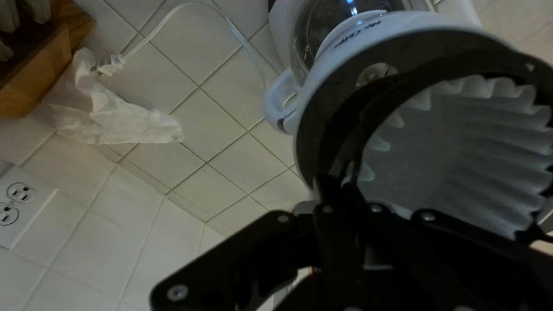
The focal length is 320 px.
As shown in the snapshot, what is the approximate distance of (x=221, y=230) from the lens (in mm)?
729

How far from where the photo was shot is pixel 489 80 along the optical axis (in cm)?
14.5

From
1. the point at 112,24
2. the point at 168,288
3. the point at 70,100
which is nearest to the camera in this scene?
the point at 168,288

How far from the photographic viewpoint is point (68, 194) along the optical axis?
0.507 m

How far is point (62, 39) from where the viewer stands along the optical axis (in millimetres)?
331

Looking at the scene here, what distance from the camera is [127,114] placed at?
50.2cm

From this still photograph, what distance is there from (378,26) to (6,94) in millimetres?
349

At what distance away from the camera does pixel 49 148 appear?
0.518m

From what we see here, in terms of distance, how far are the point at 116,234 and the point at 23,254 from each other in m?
0.133

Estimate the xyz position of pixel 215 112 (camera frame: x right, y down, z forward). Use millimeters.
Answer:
(-107, -77, 533)

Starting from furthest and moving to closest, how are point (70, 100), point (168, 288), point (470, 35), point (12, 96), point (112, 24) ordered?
point (70, 100) > point (112, 24) > point (12, 96) > point (470, 35) > point (168, 288)

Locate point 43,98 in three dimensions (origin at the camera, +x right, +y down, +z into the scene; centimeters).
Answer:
(-37.8, -9.5, 50.9)

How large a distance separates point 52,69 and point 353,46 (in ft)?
1.331

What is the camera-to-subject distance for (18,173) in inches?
18.27

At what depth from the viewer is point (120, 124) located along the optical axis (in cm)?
51.3

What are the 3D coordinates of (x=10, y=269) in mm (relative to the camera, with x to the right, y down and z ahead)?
(-341, 142, 402)

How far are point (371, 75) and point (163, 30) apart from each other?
0.367m

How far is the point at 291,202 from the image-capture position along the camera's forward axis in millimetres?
671

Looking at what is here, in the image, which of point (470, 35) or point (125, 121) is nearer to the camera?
point (470, 35)

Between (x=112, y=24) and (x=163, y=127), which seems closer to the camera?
(x=112, y=24)

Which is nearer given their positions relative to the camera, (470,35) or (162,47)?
(470,35)

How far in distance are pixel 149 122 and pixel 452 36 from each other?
0.466 metres

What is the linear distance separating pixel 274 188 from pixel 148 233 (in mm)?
252
